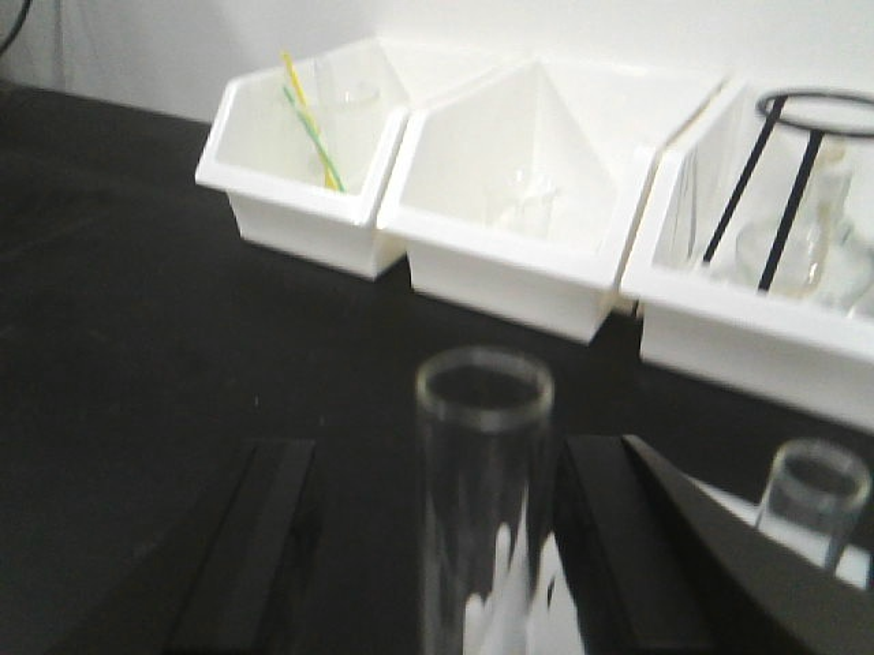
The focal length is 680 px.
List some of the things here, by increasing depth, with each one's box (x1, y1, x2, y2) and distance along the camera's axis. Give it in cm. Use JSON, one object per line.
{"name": "white plastic bin", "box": [621, 81, 874, 430], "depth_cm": 35.7}
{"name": "white plastic bin", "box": [378, 60, 721, 341], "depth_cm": 47.2}
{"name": "white plastic bin", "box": [195, 38, 500, 278], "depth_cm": 51.5}

